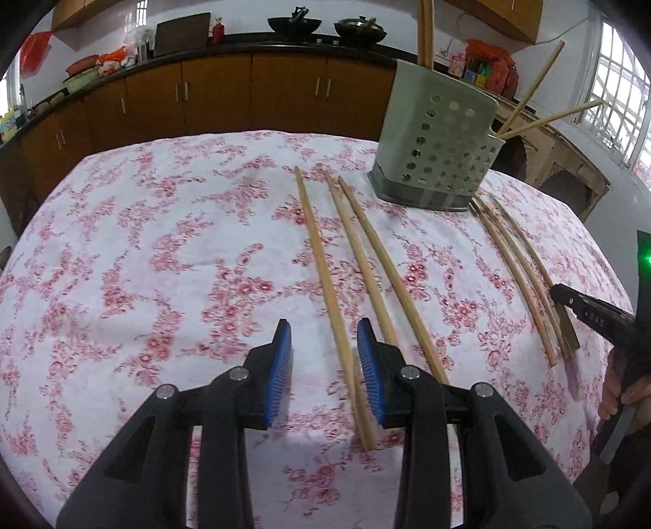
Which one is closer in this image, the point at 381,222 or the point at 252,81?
the point at 381,222

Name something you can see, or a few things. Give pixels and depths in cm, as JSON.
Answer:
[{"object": "red-flowered white tablecloth", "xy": [163, 265], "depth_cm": 16.3}, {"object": "holder", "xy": [438, 138], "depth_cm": 19.6}]

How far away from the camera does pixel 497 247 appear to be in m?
0.243

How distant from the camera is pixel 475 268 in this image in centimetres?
21.1

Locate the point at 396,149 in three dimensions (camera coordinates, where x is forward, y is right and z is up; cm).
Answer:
(21.7, 7.0, 11.2)

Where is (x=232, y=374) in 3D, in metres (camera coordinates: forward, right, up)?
(0.077, -0.032, -0.038)

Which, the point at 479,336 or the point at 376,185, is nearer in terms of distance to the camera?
the point at 479,336

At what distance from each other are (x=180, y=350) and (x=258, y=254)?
9.0cm

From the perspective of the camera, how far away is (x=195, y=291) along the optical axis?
0.506ft

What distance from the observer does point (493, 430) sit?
4.8cm

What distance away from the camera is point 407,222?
0.776ft

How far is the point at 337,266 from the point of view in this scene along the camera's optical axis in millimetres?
188

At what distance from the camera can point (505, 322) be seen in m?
0.175

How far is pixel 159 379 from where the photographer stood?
0.369ft

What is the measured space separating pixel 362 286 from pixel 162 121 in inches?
60.56

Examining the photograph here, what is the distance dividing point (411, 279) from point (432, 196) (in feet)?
0.381

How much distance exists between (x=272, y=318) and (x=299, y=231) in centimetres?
8.2

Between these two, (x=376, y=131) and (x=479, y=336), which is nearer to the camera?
(x=479, y=336)
